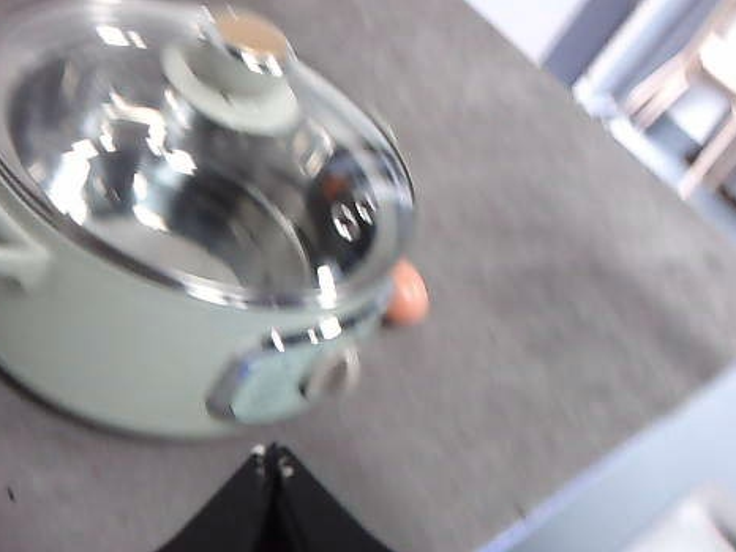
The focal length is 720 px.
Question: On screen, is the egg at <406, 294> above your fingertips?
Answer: Yes.

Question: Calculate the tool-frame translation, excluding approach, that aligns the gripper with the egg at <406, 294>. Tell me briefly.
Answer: Move the gripper 10.1 cm right and 9.4 cm down.

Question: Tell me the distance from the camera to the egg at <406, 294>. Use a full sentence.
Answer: From the viewpoint of this photo, the egg at <406, 294> is 54.1 cm away.

